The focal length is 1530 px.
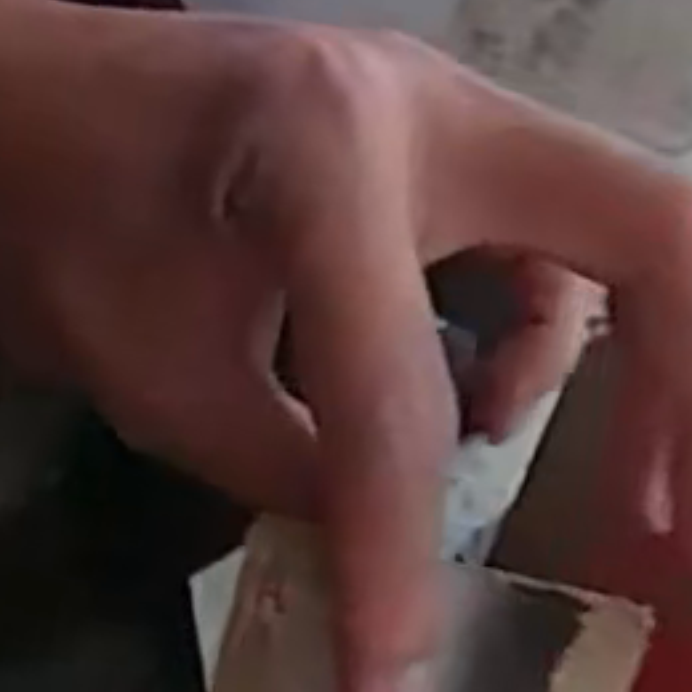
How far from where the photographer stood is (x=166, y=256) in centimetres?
22.3

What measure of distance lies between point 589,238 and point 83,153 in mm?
73

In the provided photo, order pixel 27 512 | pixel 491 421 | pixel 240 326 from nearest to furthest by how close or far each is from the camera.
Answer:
pixel 240 326 → pixel 491 421 → pixel 27 512

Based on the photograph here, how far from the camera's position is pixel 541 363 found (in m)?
0.258

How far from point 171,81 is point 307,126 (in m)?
0.023

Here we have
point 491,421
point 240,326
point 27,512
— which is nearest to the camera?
point 240,326

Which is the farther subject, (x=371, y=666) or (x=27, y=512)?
(x=27, y=512)

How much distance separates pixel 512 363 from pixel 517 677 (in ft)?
0.189

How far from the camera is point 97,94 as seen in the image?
22.0 cm

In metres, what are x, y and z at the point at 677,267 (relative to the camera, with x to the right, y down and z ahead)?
(0.044, -0.010, 0.210)

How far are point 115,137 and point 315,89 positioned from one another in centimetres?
3.1

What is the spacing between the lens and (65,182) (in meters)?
0.226

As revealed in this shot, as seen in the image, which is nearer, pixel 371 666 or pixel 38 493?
pixel 371 666

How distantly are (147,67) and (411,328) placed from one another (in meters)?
0.053

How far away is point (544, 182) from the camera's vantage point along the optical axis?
0.707ft

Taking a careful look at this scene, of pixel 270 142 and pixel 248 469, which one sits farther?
pixel 248 469

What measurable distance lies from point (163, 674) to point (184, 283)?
575 mm

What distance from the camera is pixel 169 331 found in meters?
0.229

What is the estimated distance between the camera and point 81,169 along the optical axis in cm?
22.3

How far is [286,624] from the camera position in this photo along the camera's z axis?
22.6 centimetres

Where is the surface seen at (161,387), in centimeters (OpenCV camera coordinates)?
(-2.8, 0.6, 23.3)

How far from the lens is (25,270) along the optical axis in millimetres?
238

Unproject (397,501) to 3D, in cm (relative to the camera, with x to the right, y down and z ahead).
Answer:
(0.7, 2.1, 20.5)
